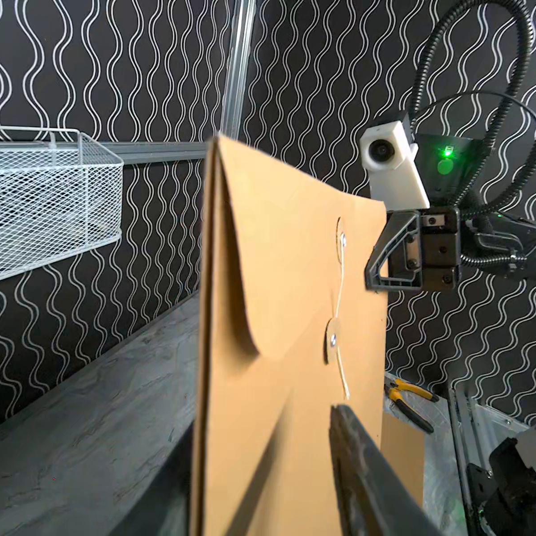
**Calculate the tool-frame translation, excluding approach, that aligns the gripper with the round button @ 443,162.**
0.137m to the right; 0.039m up

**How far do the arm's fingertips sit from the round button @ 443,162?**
0.239m

